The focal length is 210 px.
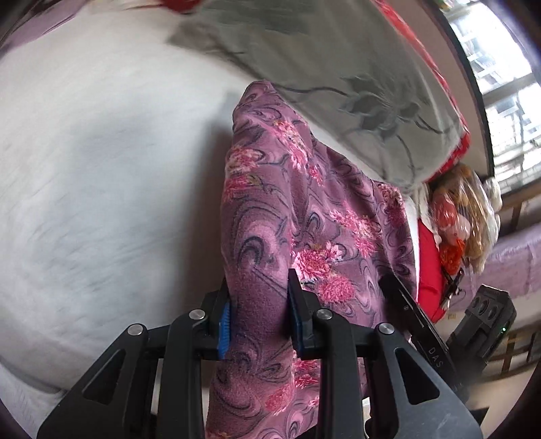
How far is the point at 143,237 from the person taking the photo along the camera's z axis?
0.455ft

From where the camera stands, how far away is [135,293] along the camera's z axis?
125 mm

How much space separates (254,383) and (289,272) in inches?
2.41

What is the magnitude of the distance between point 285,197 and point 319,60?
0.27 metres

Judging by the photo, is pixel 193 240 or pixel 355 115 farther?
pixel 355 115

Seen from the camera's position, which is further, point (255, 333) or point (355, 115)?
point (355, 115)

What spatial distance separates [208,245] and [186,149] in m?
0.09

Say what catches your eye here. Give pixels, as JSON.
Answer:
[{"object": "white quilted bed", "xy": [85, 169]}]

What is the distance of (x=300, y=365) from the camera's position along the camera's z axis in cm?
11.8

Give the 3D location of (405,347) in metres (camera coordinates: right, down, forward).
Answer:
(0.051, 0.044, 0.050)

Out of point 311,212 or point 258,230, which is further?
point 311,212

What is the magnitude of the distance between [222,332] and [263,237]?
0.05m

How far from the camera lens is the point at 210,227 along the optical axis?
6.79 inches

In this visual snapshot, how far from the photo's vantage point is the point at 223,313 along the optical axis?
7.8 cm

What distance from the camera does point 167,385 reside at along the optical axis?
4.0cm

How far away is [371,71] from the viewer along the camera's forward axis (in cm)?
24.5

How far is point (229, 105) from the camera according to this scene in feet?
0.73

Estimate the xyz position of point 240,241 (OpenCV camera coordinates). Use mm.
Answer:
(-10, 10, 100)
